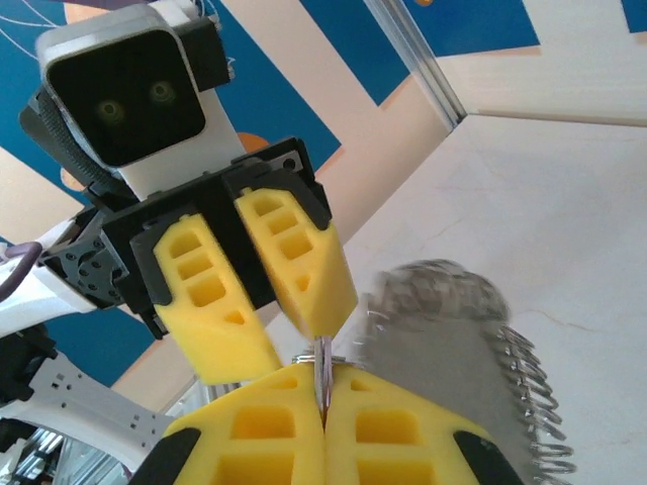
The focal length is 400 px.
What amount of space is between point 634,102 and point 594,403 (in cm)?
40.6

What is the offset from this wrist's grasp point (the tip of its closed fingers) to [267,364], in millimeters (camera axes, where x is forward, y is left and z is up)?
(15, 16, 0)

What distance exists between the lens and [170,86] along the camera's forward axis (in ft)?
0.464

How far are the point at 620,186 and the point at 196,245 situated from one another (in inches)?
21.66

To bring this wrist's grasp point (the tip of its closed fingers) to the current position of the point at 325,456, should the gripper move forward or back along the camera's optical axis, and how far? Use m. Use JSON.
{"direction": "back", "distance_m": 0.036}

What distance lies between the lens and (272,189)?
153 millimetres

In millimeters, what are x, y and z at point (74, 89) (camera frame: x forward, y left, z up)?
(128, 81, 50)

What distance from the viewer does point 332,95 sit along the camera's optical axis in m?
0.778

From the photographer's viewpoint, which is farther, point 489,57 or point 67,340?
point 67,340

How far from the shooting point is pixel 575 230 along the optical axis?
0.494m

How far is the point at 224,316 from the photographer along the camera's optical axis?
11.4 centimetres

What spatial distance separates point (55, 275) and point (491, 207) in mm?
571

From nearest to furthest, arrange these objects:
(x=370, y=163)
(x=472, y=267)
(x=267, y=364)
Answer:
(x=267, y=364), (x=472, y=267), (x=370, y=163)

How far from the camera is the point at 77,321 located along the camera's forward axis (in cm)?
74.7

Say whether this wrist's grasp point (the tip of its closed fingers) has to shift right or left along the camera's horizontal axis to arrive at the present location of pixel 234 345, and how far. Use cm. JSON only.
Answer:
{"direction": "left", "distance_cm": 2.6}

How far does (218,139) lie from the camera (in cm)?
17.0

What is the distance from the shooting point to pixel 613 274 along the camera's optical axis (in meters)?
0.431

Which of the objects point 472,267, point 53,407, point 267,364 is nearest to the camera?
point 267,364

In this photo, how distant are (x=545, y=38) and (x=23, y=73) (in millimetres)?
770

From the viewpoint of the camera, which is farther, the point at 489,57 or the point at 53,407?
the point at 489,57

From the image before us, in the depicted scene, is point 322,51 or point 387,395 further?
point 322,51

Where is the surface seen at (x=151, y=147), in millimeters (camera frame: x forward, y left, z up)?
(156, 67, 38)

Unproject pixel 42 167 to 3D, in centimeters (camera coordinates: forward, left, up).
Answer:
(64.4, 45.6, 12.3)

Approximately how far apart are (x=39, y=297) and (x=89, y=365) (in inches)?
23.47

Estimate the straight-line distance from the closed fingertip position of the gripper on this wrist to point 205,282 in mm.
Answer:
53

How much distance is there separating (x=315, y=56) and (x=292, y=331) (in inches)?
20.47

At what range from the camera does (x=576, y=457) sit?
1.154 ft
